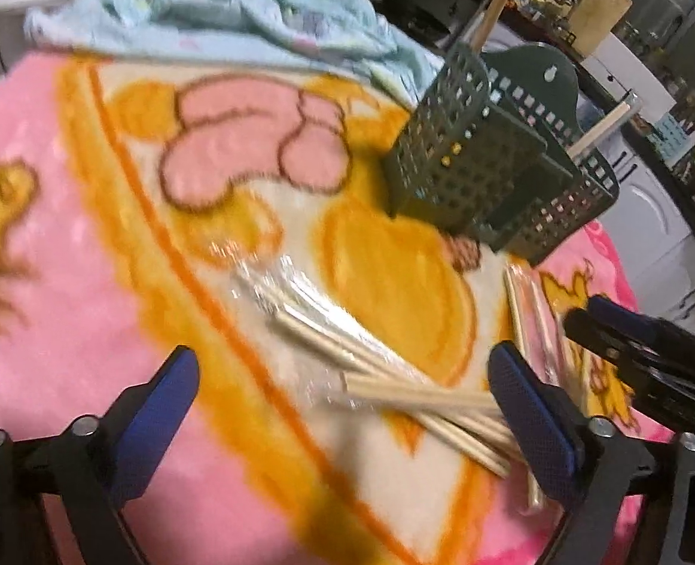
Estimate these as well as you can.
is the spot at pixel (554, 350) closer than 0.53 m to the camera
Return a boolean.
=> True
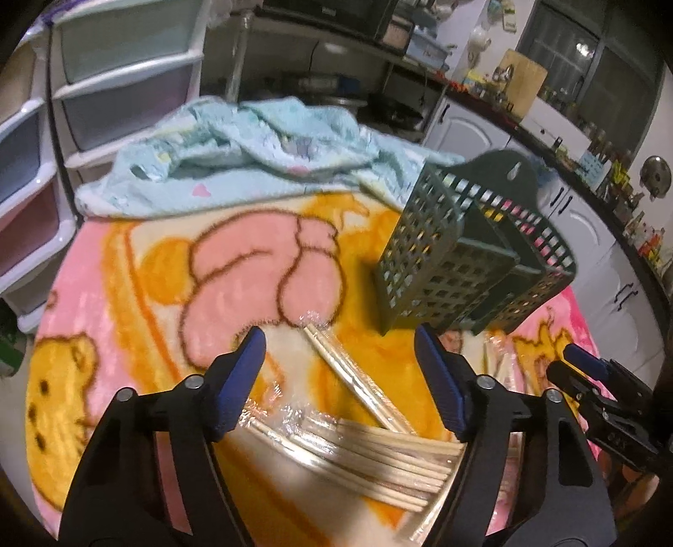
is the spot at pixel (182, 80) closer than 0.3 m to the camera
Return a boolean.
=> False
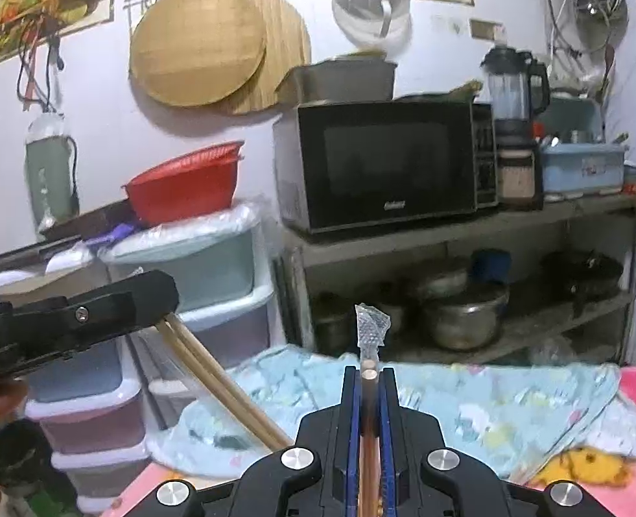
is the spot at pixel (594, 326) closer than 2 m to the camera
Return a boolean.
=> True
